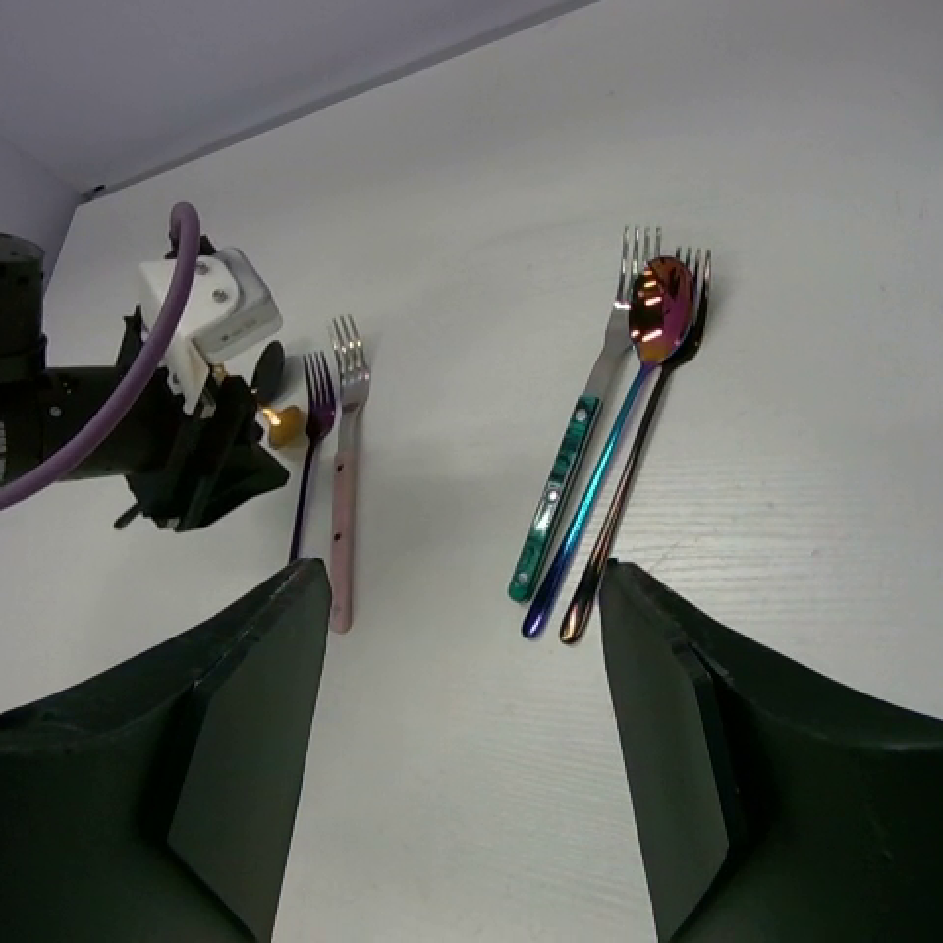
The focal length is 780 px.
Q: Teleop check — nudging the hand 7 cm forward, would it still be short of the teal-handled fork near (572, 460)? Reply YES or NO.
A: YES.
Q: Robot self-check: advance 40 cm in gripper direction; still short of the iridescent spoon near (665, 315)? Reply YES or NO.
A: NO.
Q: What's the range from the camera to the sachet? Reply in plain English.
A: This photo doesn't show any sachet.
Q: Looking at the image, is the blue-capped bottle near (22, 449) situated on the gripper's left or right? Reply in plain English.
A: The camera can't see the blue-capped bottle from here.
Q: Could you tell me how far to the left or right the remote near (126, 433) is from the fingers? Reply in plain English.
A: The camera can't see the remote from here.
